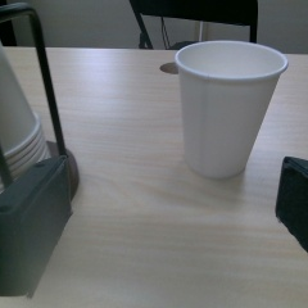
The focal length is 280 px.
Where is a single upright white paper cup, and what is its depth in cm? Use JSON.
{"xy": [228, 107], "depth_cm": 17.9}
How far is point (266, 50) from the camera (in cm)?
20.5
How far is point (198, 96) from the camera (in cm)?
18.4
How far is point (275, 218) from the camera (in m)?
0.19
